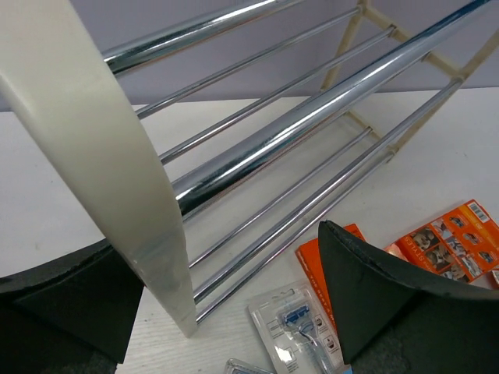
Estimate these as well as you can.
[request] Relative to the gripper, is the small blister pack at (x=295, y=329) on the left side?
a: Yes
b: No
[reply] b
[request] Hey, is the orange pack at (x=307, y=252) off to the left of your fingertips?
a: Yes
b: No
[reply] b
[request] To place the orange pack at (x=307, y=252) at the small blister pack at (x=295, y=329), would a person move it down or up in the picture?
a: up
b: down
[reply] b
